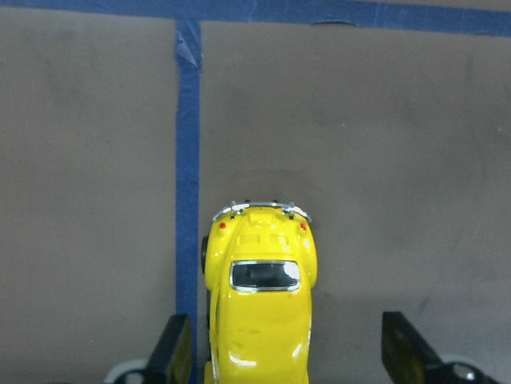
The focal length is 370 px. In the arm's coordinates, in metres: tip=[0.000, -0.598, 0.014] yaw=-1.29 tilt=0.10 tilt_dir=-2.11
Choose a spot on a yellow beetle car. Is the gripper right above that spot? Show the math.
Yellow beetle car: pixel (258, 252)
Where the gripper would land: (285, 328)
Offset right in the image ≈ -0.012 m
Offset up in the image ≈ 0.039 m
Image right, in the arm's axes = (cos(yaw), sin(yaw)) = (cos(-1.29), sin(-1.29)) = (0.277, -0.961)
Image up, in the arm's axes = (-sin(yaw), cos(yaw)) = (0.961, 0.277)
Move = offset right × image right + offset up × image up = -0.012 × (0.277, -0.961) + 0.039 × (0.961, 0.277) = (0.034, 0.022) m
Goal = tip + move = (0.000, -0.598) + (0.034, 0.022) = (0.034, -0.576) m
Distance to move = √(0.034² + 0.022²) = 0.040 m
Lined up (within 0.02 m)? 0.040 ≥ 0.02, so no
